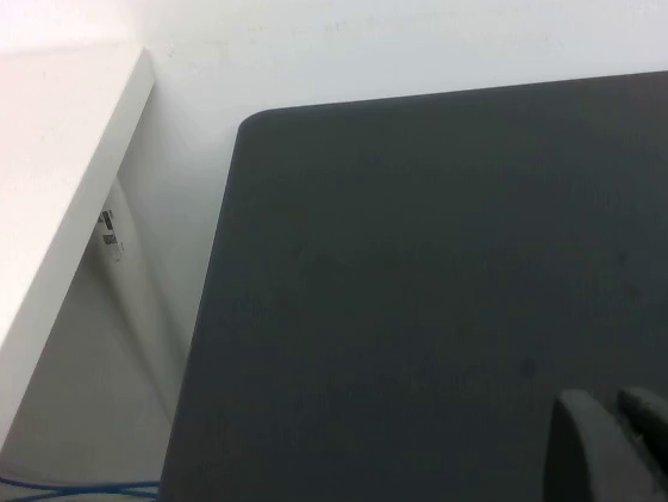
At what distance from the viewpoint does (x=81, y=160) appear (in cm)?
49.3

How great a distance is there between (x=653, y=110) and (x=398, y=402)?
354 millimetres

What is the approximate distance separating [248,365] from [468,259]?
157mm

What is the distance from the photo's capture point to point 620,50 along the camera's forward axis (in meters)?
0.621

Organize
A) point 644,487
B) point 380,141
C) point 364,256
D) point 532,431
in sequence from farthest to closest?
point 380,141
point 364,256
point 532,431
point 644,487

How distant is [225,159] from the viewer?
2.248ft

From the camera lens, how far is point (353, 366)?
1.335 feet

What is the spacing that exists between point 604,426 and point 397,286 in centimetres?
35.5

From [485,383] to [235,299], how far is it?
165mm

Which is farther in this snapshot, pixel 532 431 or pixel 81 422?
pixel 81 422

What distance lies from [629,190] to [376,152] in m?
0.188

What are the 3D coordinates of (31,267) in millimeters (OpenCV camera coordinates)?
(-169, 9, 407)

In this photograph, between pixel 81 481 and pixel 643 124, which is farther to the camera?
pixel 81 481

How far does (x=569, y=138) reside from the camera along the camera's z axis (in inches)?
22.19

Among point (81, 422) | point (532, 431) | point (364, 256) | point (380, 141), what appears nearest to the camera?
point (532, 431)

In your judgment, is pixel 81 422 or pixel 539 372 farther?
pixel 81 422

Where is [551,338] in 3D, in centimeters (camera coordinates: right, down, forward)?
(12.2, 4.9, 40.8)

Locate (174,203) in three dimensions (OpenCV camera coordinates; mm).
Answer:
(-158, -47, 718)

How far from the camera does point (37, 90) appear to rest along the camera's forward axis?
1.913ft

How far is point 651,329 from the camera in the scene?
0.407 m

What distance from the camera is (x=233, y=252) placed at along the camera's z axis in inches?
19.55

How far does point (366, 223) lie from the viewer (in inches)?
19.96

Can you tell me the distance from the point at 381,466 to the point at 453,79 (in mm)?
388
